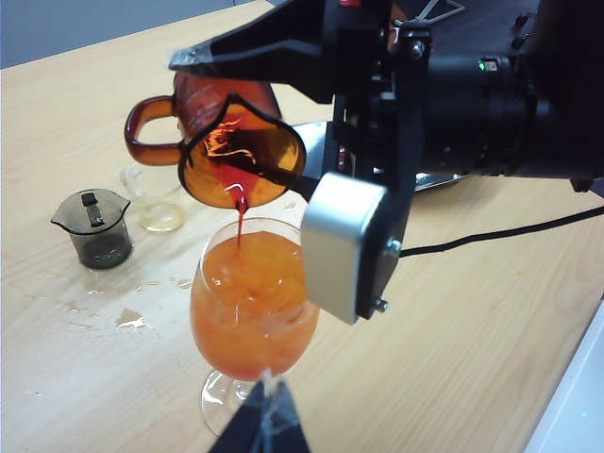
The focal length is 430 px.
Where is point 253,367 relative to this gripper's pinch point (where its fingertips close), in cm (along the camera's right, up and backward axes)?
(-2.2, -3.9, -14.0)

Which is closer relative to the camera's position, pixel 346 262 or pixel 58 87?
pixel 346 262

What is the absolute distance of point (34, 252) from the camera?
438mm

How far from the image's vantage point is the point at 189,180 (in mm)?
198

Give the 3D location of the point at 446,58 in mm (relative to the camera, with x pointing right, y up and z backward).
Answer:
(60, 74, -188)

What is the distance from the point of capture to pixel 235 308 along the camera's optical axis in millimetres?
218

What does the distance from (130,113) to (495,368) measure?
399 millimetres

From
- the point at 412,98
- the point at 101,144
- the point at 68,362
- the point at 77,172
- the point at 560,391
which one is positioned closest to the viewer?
the point at 412,98

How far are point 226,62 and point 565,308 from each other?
18.60 inches

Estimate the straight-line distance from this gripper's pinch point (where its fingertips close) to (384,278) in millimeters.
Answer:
80

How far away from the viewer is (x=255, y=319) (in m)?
0.218

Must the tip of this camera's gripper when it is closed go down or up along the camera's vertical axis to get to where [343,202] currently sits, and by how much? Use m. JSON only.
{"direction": "up", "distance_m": 0.046}

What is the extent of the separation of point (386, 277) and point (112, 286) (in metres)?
0.346

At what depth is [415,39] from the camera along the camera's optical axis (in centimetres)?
17.5

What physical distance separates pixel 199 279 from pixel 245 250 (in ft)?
0.096

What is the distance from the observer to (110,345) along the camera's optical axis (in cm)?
38.8

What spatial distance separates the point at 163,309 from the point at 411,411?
0.252 m

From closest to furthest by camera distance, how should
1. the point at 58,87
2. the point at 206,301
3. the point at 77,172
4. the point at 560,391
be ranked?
1. the point at 206,301
2. the point at 560,391
3. the point at 77,172
4. the point at 58,87

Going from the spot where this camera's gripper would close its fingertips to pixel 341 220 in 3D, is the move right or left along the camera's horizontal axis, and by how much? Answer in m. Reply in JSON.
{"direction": "right", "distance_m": 0.019}

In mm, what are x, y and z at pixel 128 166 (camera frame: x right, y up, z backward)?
(-226, 76, -537)

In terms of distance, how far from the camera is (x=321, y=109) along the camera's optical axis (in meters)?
0.678

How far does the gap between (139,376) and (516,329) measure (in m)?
0.379

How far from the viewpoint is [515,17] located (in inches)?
125.58

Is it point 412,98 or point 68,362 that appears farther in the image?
point 68,362

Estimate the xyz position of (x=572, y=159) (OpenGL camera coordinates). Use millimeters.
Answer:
(116, 30, -191)

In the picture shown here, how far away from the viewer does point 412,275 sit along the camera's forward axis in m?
0.488
